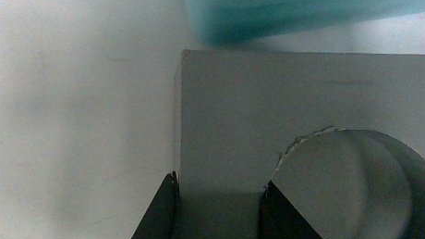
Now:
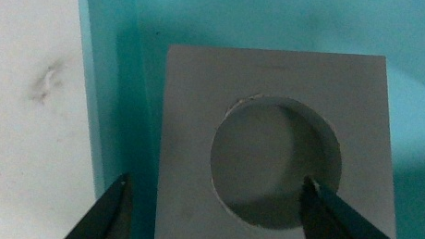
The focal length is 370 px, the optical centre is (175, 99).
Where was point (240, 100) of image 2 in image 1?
moved
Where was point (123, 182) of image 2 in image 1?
on the gripper
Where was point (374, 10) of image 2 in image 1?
out of view
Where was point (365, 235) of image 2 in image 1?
on the gripper
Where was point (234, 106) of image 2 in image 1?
moved
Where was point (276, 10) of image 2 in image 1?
out of view
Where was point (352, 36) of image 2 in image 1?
out of view
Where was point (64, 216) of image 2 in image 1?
out of view
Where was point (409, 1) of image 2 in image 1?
out of view
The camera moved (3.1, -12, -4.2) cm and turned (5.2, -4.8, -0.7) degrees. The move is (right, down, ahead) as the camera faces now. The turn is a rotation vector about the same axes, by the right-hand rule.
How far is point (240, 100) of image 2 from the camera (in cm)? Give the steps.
Same point in image 1: it moved, so can't triangulate
Depth ≈ 15.2 cm
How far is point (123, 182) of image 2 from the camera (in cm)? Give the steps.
Same point in image 1: it moves with the camera, so can't triangulate
Depth ≈ 9.6 cm
